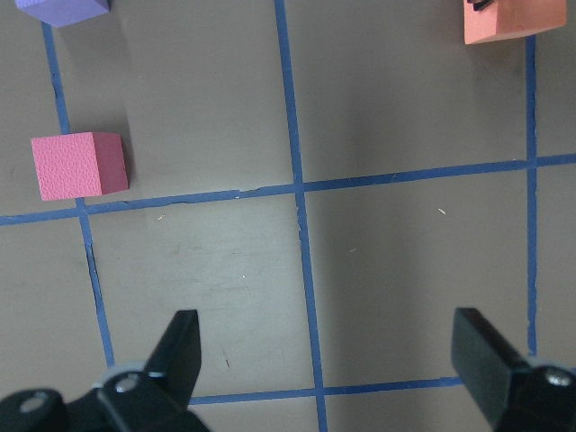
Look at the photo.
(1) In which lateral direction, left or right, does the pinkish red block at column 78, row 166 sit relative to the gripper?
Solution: Left, no doubt.
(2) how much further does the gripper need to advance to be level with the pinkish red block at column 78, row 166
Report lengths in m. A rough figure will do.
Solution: About 0.24 metres.
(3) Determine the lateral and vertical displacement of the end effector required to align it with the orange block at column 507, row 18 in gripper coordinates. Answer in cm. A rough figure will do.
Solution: It's 16 centimetres to the right and 16 centimetres up in the gripper's frame.
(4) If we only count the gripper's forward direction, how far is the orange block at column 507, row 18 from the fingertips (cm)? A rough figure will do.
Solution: About 23 centimetres, forward only.
